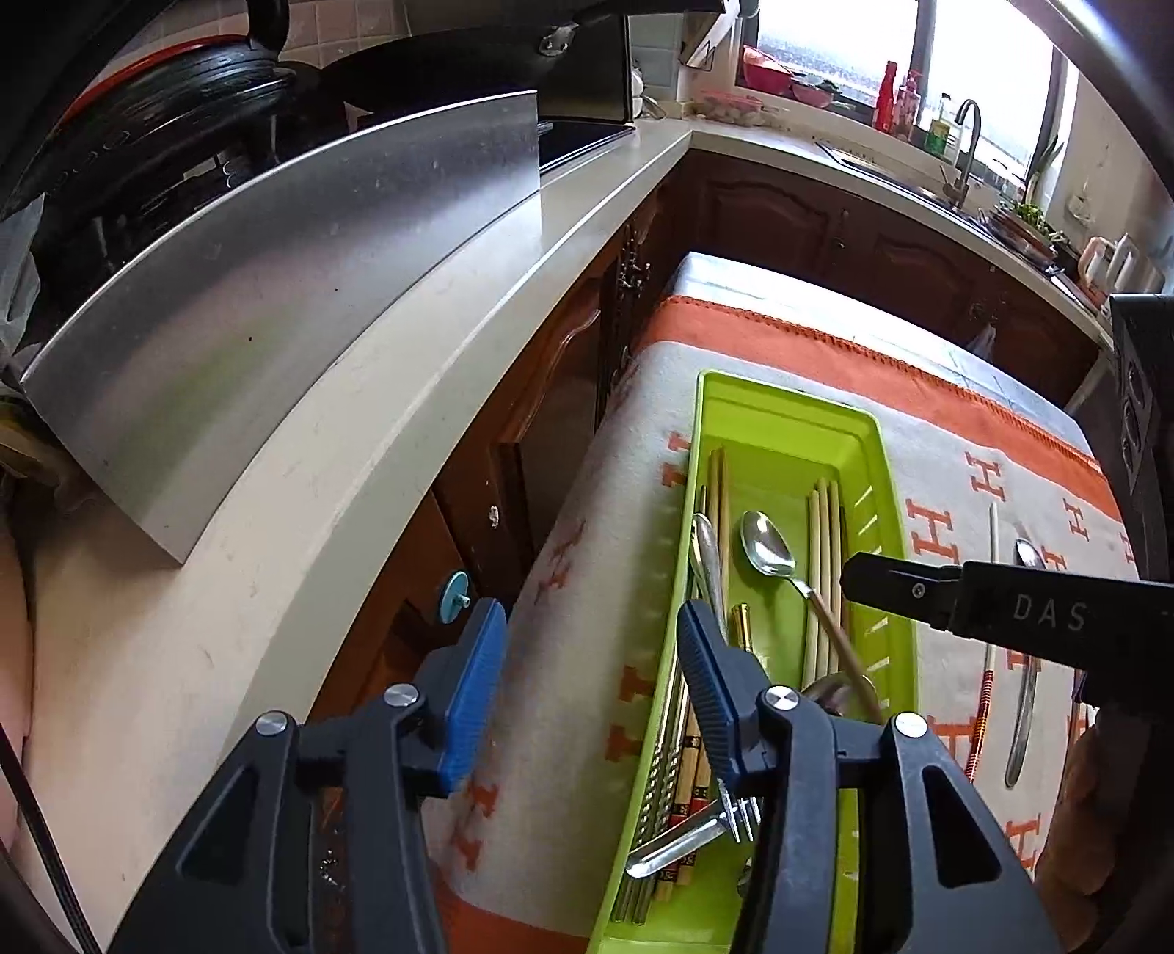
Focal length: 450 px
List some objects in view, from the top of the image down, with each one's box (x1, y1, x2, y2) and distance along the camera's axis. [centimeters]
- green plastic tray: [588, 372, 917, 954], 26.5 cm
- metal spoon: [740, 511, 885, 724], 21.3 cm
- metal spoon: [690, 513, 728, 641], 21.9 cm

